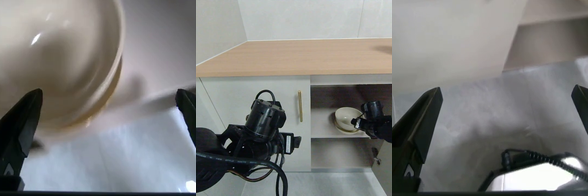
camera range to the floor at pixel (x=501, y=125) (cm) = 67
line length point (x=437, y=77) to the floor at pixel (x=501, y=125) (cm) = 30
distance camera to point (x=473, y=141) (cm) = 65
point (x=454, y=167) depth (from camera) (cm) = 63
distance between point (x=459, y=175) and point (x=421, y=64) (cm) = 41
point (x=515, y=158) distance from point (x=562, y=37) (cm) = 49
